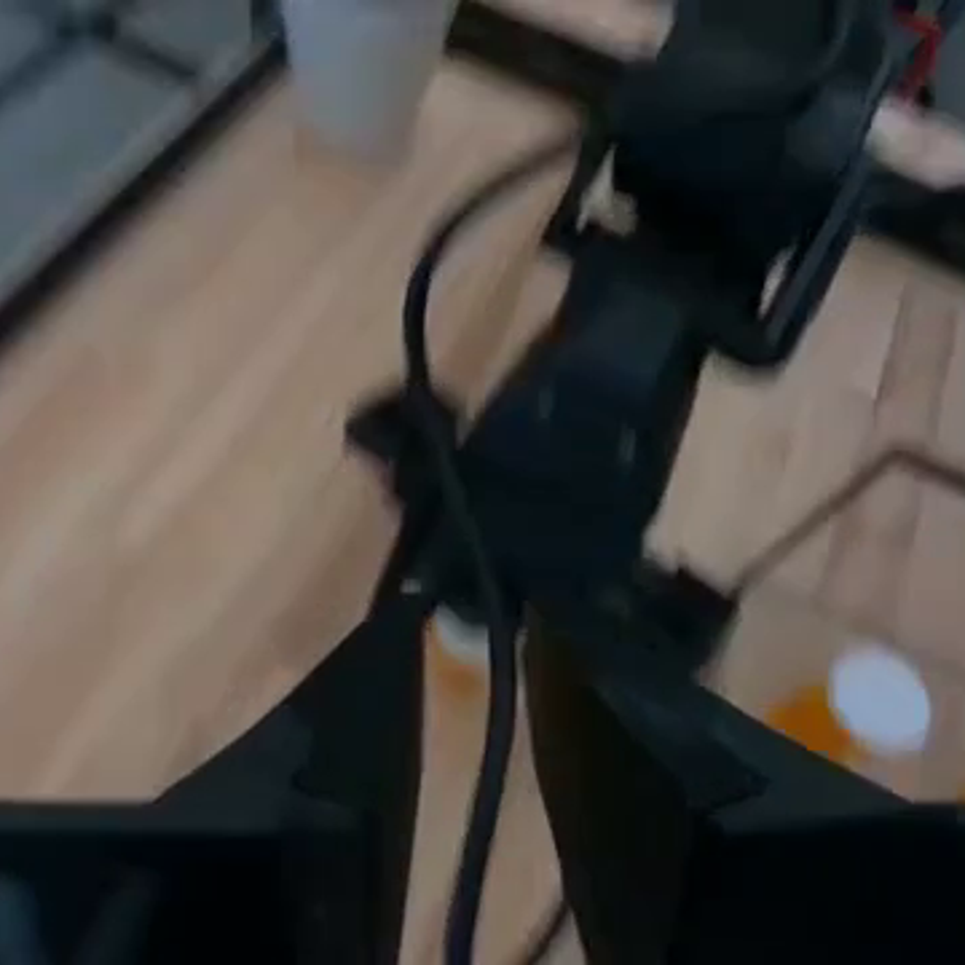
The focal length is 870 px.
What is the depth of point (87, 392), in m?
0.540
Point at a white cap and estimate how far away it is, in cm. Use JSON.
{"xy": [877, 698], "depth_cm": 38.6}
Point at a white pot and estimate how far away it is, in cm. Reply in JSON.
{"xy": [365, 44], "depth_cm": 58.2}
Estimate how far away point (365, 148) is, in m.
0.670
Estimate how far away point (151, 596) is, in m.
0.483
